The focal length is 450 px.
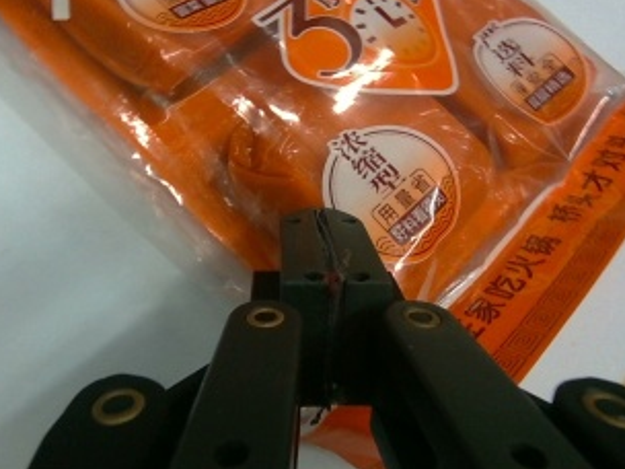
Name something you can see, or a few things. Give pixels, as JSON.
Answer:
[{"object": "orange see-through packet", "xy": [334, 110]}]

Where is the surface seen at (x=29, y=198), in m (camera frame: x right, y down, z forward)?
(-0.071, -0.009, 0.106)

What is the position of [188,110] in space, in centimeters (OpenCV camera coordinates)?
(-3.0, -3.0, 10.6)

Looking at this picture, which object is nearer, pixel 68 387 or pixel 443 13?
pixel 68 387

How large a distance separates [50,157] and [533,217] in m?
0.13

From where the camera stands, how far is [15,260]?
10.0cm

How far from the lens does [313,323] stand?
0.08 metres

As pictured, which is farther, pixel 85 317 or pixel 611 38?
pixel 611 38

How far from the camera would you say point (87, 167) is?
0.357 feet

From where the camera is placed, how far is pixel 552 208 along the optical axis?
4.91 inches

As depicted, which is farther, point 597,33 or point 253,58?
point 597,33

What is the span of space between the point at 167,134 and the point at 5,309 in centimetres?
5.5

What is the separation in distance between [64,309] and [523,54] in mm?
159

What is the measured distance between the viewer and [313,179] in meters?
0.10

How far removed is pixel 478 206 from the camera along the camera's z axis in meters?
0.12

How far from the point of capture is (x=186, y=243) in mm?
100

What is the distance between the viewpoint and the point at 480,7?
16.0 cm

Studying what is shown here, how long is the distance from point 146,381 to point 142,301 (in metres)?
0.05
